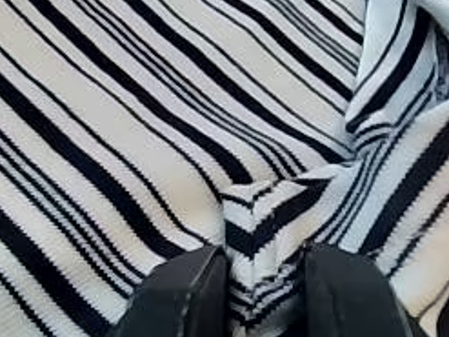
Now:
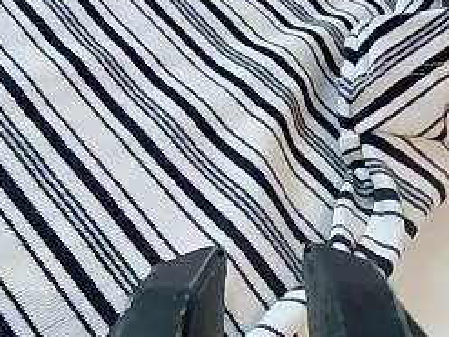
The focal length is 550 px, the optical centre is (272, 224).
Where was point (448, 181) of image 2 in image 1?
out of view
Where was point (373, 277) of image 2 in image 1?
on the gripper
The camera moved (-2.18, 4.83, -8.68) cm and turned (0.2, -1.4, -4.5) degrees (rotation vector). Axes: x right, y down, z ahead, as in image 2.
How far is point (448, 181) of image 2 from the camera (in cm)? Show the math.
Match in image 1: out of view, so can't triangulate
Depth ≈ 17.1 cm
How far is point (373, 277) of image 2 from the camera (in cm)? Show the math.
Match in image 1: it moves with the camera, so can't triangulate
Depth ≈ 8.2 cm
